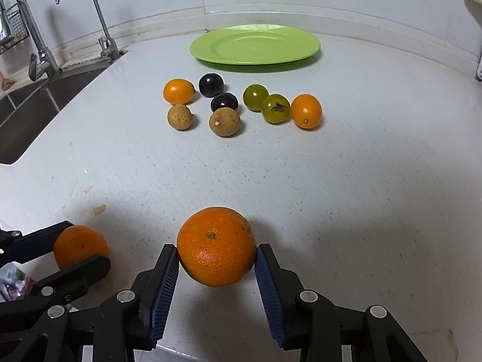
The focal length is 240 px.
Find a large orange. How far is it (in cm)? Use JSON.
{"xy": [216, 244], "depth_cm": 10.4}
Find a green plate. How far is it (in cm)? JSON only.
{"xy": [248, 44], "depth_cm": 37.3}
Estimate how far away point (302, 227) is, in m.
0.157
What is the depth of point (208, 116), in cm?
25.2
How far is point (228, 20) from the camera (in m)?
0.445
